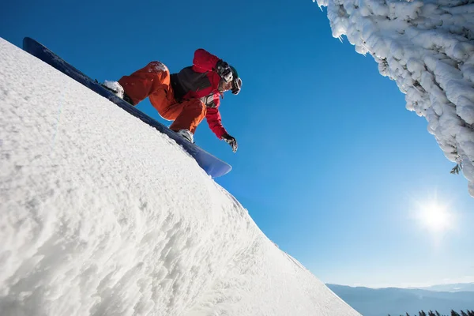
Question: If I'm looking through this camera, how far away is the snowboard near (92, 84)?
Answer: About 1.52 m.

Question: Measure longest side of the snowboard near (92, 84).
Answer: Looks like 1.30 m.

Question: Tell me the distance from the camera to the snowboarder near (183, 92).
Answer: Its depth is about 2.40 m.

